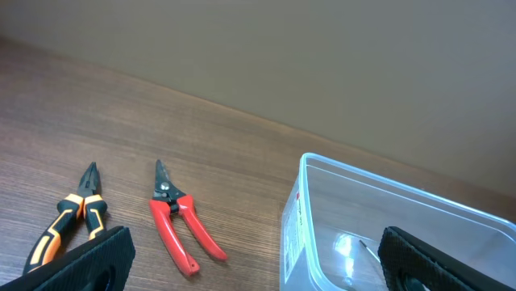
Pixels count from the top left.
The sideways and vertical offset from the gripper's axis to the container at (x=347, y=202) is 12 centimeters right and 15 centimeters down.
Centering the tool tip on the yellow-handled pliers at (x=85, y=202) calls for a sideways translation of 17 centimeters left.
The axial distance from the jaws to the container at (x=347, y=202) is 21 centimeters.
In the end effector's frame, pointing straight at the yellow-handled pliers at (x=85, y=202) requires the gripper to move down.
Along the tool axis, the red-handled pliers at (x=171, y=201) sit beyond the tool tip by 18 centimeters.
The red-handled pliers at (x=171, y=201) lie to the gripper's left.
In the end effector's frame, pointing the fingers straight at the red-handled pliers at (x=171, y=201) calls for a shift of 10 centimeters left and 12 centimeters down.
